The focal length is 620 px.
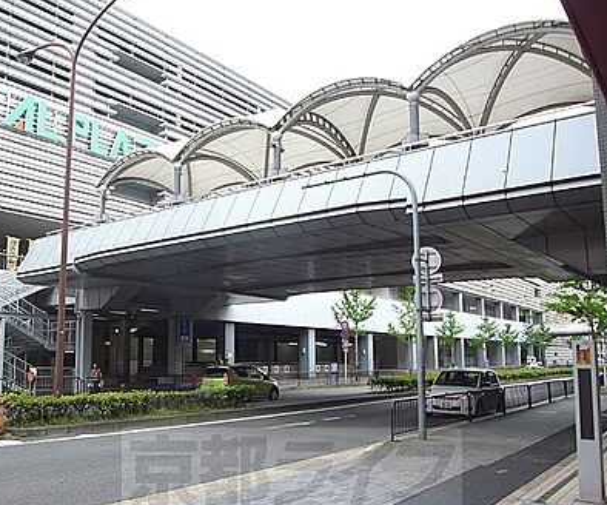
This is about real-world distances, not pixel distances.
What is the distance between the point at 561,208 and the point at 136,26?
134 ft

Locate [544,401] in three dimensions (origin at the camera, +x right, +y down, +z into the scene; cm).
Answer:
(1019, 630, 2640)

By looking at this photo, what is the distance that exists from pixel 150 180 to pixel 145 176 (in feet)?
1.07

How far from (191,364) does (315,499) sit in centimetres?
3680

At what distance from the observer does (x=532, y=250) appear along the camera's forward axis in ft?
61.9

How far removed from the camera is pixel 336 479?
30.4 feet

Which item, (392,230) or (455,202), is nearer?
(455,202)

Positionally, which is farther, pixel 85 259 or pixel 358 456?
pixel 85 259

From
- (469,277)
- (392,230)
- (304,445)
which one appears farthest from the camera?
(469,277)

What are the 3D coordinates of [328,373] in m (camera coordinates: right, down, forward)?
(1.96, 9.42, 48.27)

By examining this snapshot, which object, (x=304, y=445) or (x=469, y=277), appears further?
(x=469, y=277)

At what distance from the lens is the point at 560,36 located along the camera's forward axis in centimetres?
1918

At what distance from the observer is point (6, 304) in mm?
29275

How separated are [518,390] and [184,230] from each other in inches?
544

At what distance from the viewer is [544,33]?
678 inches

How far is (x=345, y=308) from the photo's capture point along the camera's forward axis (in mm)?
44662

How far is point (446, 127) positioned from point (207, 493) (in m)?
22.0

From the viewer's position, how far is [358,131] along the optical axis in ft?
86.9

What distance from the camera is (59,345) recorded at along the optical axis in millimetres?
16057

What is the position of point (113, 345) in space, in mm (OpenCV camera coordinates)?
(-13861, 6802, 44996)

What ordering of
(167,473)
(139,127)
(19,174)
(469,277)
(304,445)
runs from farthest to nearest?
(139,127) > (19,174) > (469,277) > (304,445) > (167,473)

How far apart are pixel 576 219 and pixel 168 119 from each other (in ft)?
126

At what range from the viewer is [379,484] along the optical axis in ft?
29.4
